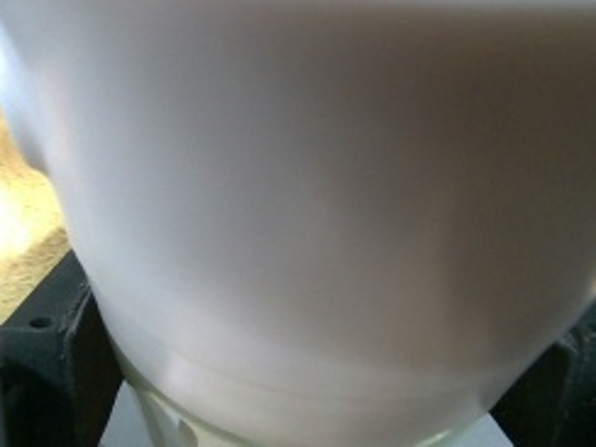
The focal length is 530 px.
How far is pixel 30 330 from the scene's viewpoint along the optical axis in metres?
0.07

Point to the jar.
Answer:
(365,221)

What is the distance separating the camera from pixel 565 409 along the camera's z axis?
7.6cm

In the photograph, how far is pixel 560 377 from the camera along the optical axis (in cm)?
7.5

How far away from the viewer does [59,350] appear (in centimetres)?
7.0

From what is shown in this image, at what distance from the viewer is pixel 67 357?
0.231 feet

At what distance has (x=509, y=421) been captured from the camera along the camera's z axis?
0.09 m

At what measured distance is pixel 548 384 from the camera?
3.08 inches
